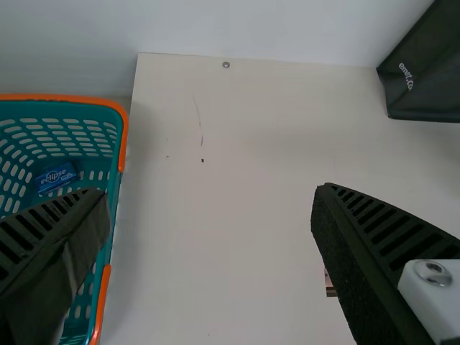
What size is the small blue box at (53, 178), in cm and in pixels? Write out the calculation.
True size ≈ 7.7 cm
Opposite edges: (36, 186), (74, 169)
Size in the image = √((74 − 36)² + (186 − 169)²) = 42 px
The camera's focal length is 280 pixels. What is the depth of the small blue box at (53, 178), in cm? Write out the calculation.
Depth = focal length × true size / size in the image = 280 × 7.7 / 42 = 51.3 cm
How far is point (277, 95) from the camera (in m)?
0.547
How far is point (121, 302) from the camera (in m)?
0.377
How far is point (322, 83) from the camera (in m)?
0.580
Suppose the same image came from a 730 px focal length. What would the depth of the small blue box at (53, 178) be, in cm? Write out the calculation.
Depth = focal length × true size / size in the image = 730 × 7.7 / 42 = 133.8 cm
